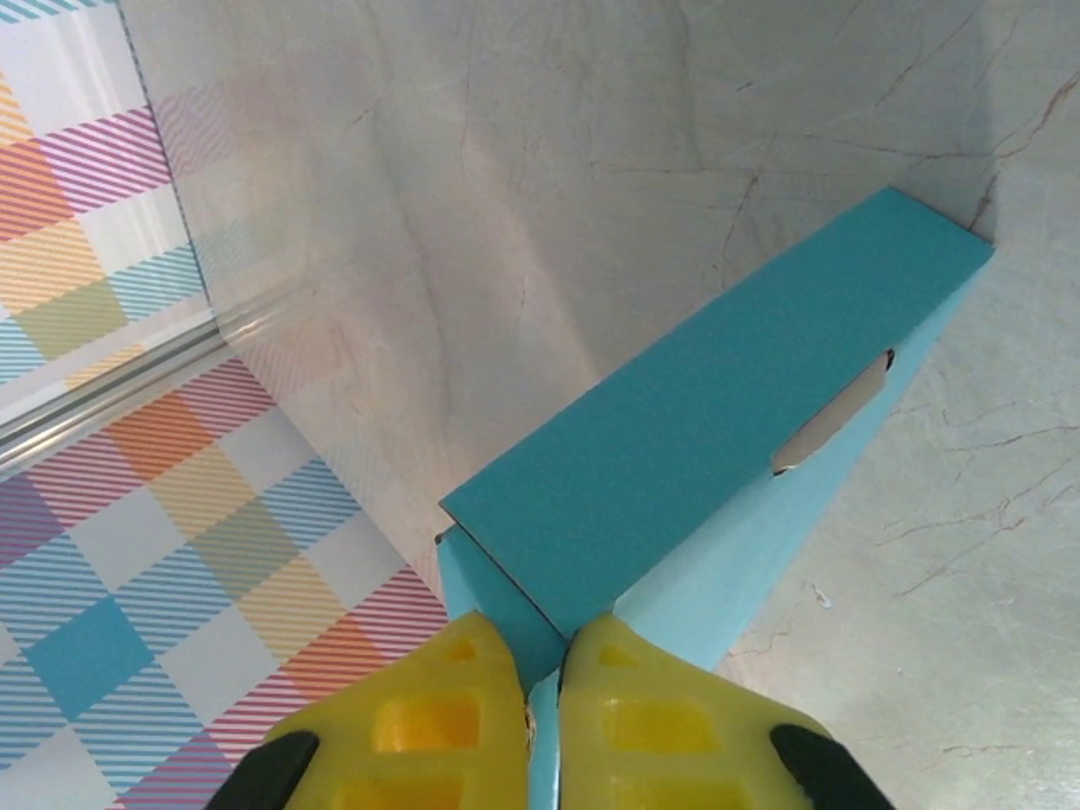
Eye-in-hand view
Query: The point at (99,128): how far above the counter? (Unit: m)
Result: 0.033
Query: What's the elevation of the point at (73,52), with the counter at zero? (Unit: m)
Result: 0.029
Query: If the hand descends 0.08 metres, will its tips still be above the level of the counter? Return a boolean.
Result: true
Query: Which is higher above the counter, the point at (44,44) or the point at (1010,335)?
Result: point at (44,44)
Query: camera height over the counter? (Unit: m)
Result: 0.156
